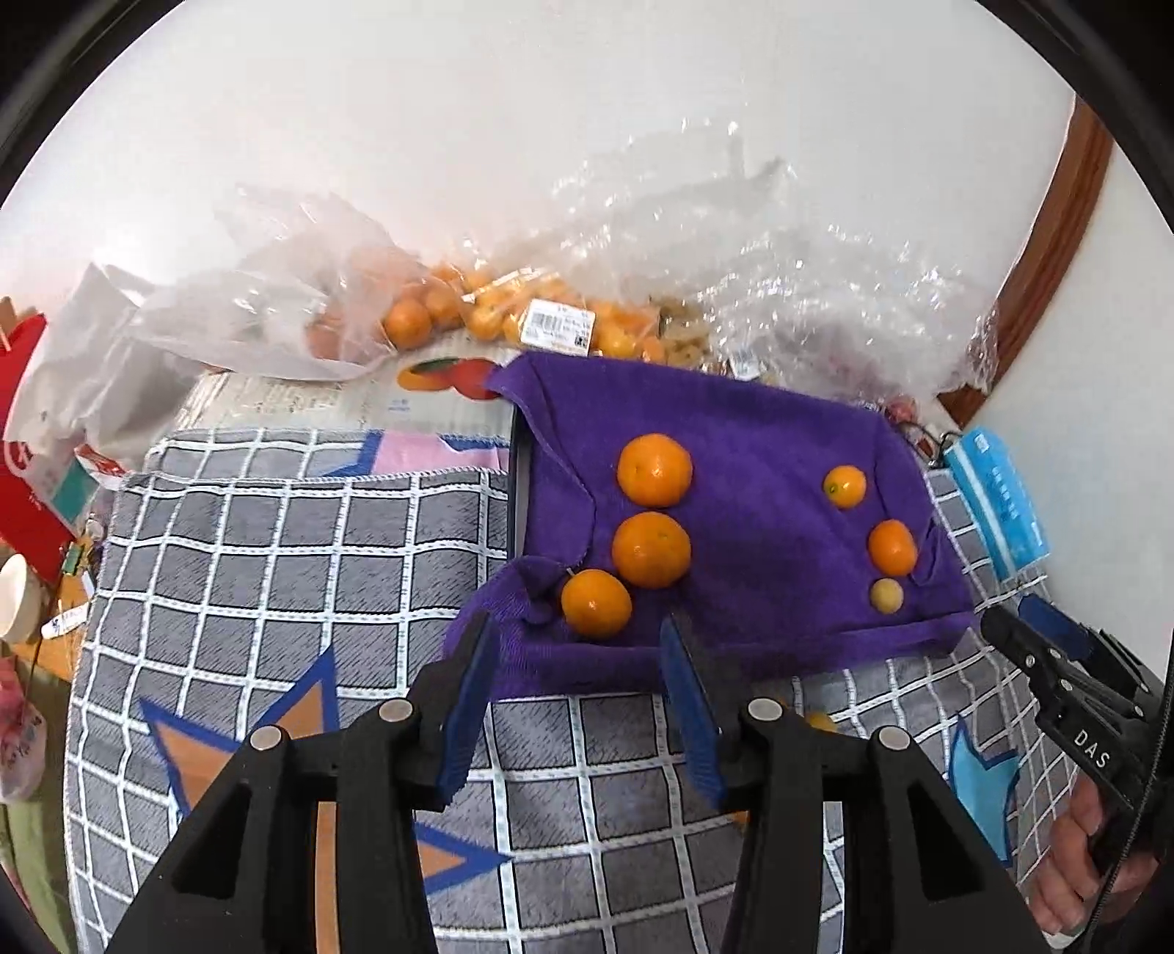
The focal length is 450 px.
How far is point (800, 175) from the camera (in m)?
0.310
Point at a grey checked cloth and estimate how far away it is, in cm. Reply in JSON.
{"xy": [234, 574], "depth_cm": 19.9}
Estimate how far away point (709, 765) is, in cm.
7.1
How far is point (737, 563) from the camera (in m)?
0.261
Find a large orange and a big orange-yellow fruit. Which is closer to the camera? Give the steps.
Large orange: at (650, 544), depth ~ 22.4 cm
Big orange-yellow fruit: at (596, 604), depth ~ 20.3 cm
Comparison: 20.3 < 22.4
Closer: big orange-yellow fruit
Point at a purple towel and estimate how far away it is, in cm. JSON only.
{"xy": [776, 584], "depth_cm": 25.7}
